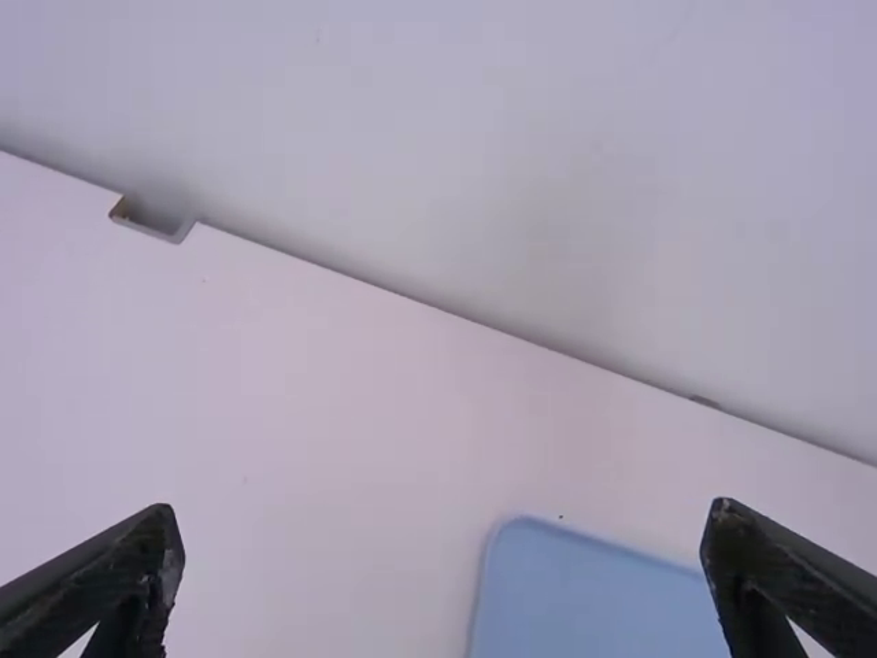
Give the sideways, vertical and forward/back distances from the fingertips to the blue tray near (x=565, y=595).
Along the gripper's own axes, the blue tray is offset from the fingertips by 0.093 meters to the right, 0.280 meters down and 0.208 meters forward.
